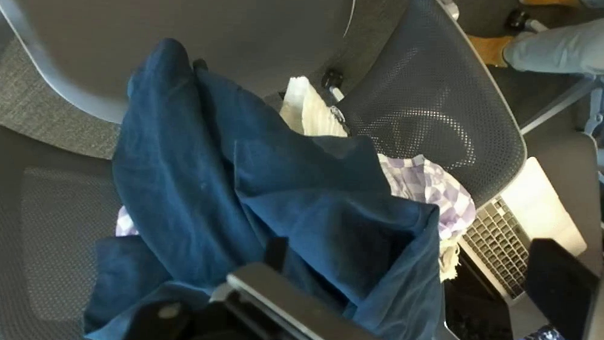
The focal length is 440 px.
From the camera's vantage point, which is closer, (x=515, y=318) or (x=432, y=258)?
(x=432, y=258)

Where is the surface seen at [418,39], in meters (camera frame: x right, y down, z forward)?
(0.121, -0.135, 0.461)

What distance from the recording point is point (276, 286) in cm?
11.1

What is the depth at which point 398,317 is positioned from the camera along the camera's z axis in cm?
28.0

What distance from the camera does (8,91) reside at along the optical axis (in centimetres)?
129.1

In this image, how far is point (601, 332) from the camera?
8.9cm

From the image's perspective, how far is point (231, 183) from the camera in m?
0.341

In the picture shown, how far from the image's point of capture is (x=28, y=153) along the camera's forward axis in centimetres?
45.8

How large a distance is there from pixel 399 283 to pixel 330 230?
0.054 metres

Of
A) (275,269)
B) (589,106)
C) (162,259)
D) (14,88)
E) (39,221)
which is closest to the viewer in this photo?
(275,269)

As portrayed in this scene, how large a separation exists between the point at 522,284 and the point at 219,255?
0.824 metres

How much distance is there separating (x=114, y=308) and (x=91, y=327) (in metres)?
0.019

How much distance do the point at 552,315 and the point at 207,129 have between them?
1.018 feet

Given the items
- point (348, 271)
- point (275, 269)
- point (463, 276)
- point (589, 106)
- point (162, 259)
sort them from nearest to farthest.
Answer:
point (275, 269)
point (348, 271)
point (162, 259)
point (463, 276)
point (589, 106)

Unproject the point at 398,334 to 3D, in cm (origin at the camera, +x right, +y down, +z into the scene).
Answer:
(6.3, 10.9, 28.5)

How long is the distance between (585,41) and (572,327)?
1.267 metres

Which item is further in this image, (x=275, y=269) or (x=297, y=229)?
(x=297, y=229)

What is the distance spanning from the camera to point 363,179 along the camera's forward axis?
303 mm

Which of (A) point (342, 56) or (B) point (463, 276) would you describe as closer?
(B) point (463, 276)

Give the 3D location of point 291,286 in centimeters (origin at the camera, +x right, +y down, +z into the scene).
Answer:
(-0.3, 2.9, 11.0)

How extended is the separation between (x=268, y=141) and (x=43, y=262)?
0.219 meters

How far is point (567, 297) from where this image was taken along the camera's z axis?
130 mm

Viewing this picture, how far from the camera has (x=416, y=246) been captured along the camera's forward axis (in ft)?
0.879
